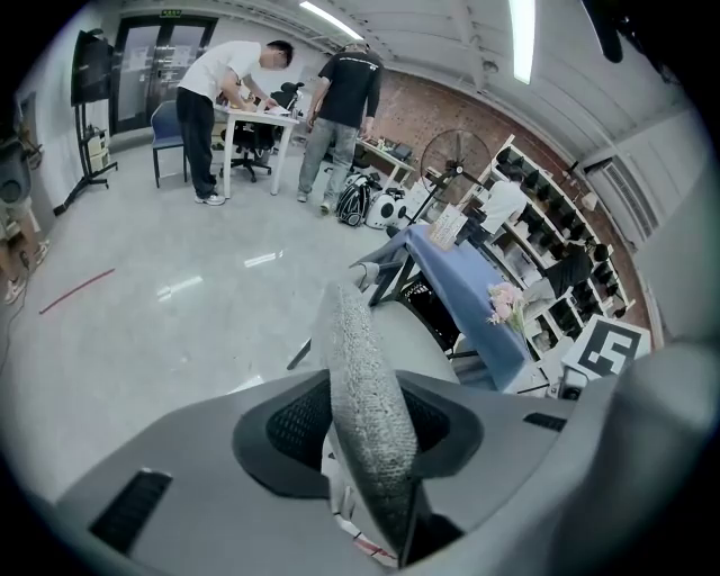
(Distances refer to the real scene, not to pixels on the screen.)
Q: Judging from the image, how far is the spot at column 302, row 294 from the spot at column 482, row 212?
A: ~101.4 centimetres
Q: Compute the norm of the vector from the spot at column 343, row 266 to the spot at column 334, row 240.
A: ~32.0 centimetres
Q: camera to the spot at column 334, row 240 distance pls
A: ~146.1 centimetres
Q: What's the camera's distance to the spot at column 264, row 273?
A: ~94.9 centimetres
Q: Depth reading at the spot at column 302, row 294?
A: ~97.6 centimetres
